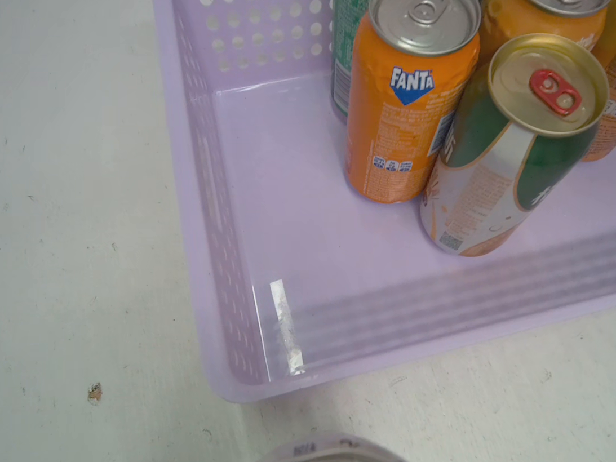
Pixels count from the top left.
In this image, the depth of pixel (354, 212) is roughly 28.6 cm.
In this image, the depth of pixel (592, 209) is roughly 28.9 cm.
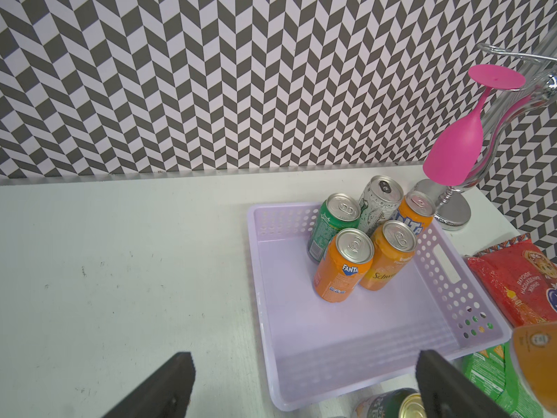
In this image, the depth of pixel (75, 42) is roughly 35.9 cm.
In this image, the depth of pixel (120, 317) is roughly 33.1 cm.
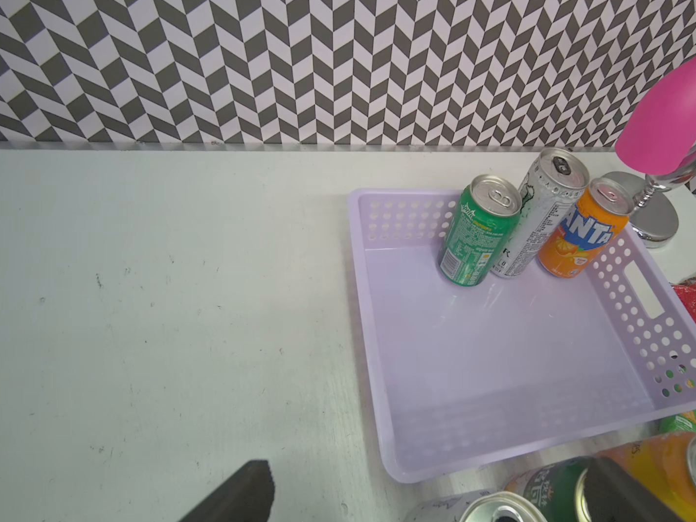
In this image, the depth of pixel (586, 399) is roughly 31.2 cm.
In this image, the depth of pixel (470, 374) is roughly 32.6 cm.
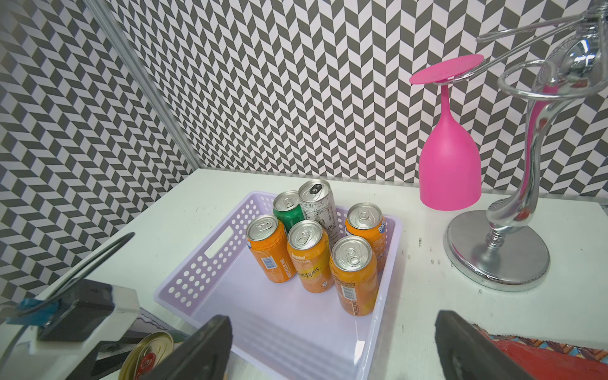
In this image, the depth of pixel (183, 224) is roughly 56.3 cm.
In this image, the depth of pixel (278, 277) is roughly 38.3 cm.
